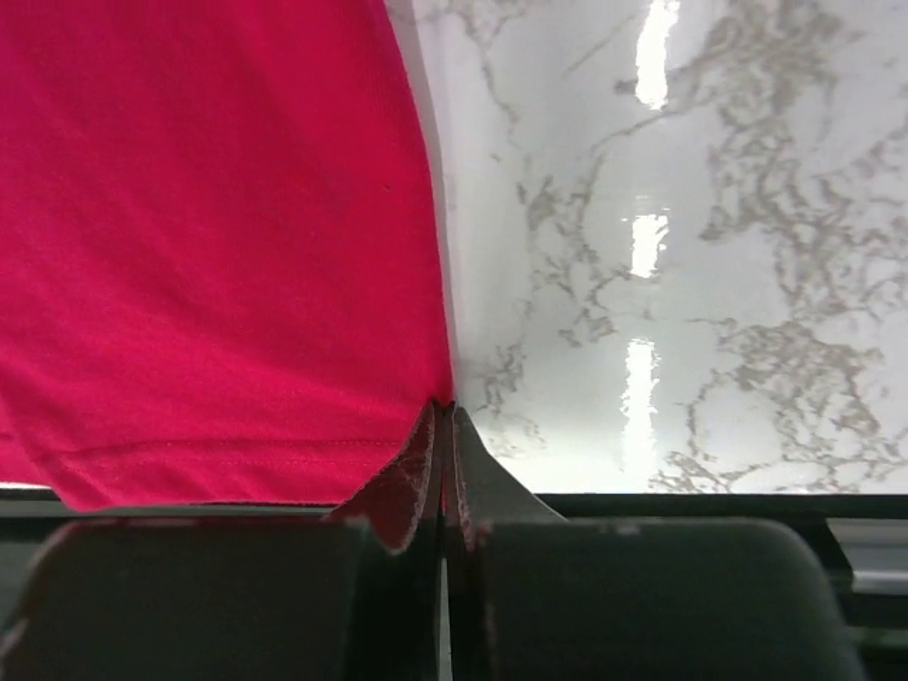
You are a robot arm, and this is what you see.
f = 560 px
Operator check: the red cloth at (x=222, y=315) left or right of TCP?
left

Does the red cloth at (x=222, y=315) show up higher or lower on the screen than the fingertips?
higher

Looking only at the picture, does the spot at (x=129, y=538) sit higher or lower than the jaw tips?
lower

